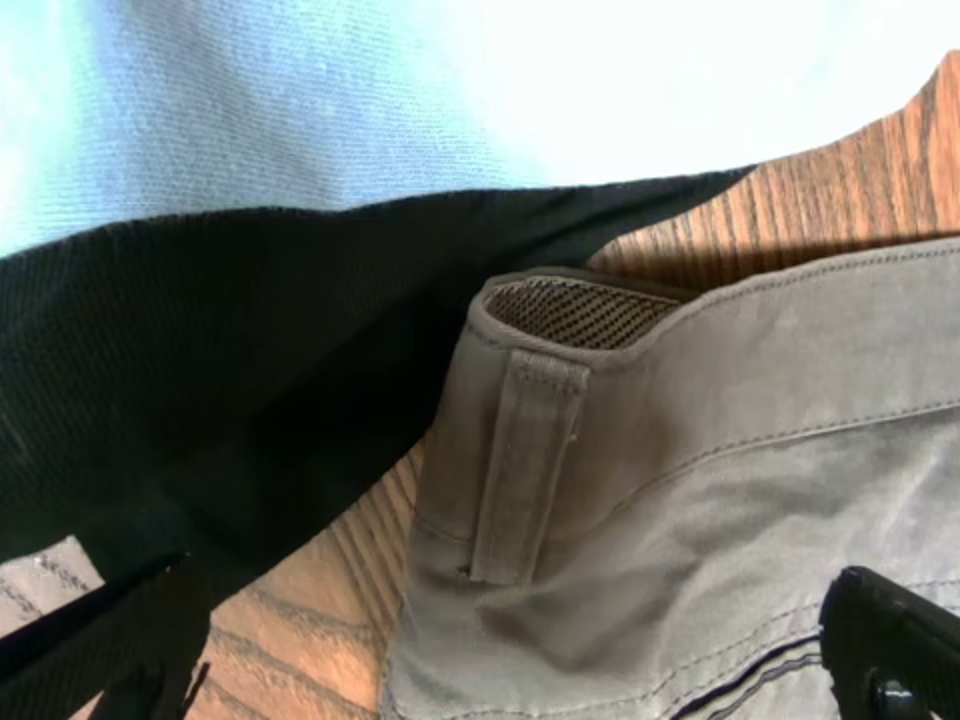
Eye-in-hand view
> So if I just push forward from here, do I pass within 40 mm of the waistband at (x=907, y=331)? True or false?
false
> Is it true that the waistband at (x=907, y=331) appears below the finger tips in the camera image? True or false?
False.
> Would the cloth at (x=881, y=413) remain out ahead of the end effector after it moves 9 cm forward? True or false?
false
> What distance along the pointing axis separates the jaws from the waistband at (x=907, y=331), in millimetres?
The approach-axis offset between the TCP and the waistband at (x=907, y=331) is 65 mm.
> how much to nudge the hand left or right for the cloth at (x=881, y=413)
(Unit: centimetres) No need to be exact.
Measured left/right from the fingertips, the cloth at (x=881, y=413) sits 8 cm right.
